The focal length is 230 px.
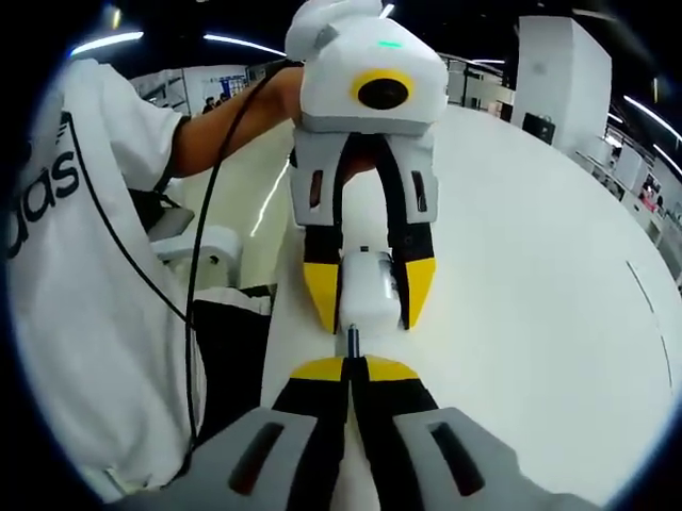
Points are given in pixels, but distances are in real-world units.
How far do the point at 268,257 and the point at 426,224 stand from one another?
4.045ft

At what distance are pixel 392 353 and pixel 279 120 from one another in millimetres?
227

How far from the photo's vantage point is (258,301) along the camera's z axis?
33.3 cm

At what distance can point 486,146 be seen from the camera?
49.0 cm

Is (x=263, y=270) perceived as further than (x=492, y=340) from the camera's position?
Yes

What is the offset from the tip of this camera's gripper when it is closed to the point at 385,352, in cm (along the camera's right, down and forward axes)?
(0.9, 0.5, 1.0)

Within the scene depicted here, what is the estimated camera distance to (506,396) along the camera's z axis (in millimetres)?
105

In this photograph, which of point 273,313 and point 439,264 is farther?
point 439,264

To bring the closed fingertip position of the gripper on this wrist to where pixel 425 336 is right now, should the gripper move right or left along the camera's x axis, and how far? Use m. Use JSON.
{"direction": "right", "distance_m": 0.038}

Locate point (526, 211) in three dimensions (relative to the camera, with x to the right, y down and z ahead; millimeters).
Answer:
(259, -73, 259)

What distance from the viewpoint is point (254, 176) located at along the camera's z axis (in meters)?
2.04

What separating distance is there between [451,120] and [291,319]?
0.95m

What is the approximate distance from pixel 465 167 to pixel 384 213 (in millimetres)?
235

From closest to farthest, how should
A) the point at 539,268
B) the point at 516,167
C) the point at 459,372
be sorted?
1. the point at 459,372
2. the point at 539,268
3. the point at 516,167

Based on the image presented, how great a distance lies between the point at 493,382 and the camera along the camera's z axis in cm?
11.4

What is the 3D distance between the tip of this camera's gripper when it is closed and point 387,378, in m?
0.04

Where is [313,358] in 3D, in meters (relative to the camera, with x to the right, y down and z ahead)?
(-0.026, 0.064, 0.136)

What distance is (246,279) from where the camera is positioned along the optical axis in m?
1.12

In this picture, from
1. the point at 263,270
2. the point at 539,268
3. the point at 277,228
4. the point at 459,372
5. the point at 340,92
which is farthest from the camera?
the point at 277,228

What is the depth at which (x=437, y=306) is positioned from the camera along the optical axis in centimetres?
16.1

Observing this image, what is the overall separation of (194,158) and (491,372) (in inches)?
14.30

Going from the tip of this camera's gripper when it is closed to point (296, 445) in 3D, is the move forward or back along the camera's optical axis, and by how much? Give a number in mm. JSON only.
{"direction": "back", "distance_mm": 85}

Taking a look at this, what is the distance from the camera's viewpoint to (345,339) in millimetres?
146

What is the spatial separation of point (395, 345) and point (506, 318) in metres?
0.10

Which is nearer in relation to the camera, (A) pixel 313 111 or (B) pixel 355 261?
(A) pixel 313 111

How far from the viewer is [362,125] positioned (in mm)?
107

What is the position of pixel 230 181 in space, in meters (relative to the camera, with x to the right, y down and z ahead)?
(-1.294, -0.826, 2.006)
